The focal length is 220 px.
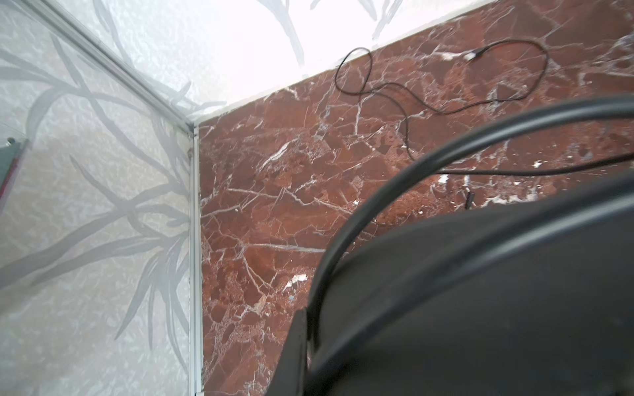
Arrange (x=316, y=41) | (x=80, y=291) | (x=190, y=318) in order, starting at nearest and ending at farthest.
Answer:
(x=80, y=291)
(x=190, y=318)
(x=316, y=41)

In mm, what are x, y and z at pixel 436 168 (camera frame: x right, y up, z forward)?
(36, 8, 67)

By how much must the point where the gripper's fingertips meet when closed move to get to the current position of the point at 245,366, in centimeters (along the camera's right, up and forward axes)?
(-13.0, -24.6, 32.2)

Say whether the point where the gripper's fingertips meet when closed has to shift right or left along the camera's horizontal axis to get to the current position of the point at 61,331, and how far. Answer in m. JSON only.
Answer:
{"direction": "left", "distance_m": 0.366}

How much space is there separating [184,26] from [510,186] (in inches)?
28.33

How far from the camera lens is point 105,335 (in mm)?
368

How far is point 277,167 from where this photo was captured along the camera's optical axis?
0.540 meters

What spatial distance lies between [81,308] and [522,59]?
928 millimetres

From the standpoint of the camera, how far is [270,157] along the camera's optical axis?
555 mm

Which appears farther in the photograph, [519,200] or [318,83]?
[318,83]

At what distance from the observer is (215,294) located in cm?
47.6

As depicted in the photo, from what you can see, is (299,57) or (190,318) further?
(299,57)

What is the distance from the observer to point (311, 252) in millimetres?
454

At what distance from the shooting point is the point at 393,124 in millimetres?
500

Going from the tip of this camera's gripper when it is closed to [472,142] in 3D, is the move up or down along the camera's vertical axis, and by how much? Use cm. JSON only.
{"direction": "up", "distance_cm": 6.6}

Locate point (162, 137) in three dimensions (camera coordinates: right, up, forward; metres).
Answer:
(-0.418, 0.152, 0.605)

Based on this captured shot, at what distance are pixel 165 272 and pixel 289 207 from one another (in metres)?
0.315

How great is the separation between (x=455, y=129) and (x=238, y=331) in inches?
23.04

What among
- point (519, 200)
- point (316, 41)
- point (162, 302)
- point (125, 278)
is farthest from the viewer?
point (316, 41)

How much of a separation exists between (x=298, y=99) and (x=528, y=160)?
507 mm

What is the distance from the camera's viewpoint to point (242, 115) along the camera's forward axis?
624 millimetres

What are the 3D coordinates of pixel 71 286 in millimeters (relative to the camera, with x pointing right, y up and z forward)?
(-379, -130, 344)

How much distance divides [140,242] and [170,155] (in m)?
0.250

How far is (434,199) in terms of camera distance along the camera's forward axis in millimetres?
429

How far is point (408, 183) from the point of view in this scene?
7.0 cm

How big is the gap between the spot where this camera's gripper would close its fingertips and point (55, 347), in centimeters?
44.6
